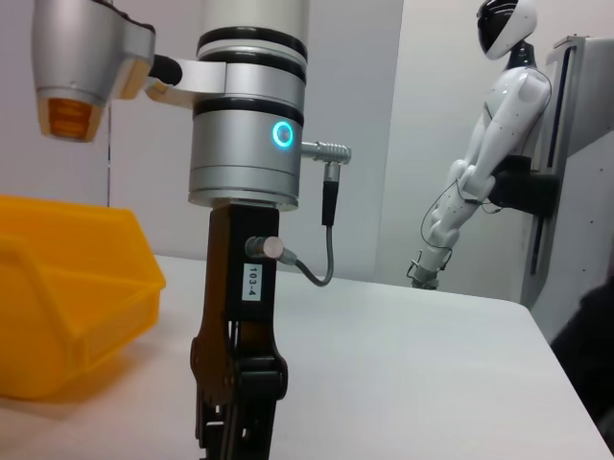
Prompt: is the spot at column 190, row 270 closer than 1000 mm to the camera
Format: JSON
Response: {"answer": true}

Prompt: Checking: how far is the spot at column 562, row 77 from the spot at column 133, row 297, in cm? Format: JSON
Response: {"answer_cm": 176.7}

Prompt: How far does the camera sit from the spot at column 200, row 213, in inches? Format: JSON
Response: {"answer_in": 33.5}

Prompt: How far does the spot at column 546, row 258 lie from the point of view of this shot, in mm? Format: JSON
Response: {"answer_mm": 1931}

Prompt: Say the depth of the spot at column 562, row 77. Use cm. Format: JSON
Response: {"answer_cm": 185.0}

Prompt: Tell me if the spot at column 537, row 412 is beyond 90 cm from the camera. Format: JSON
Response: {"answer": false}

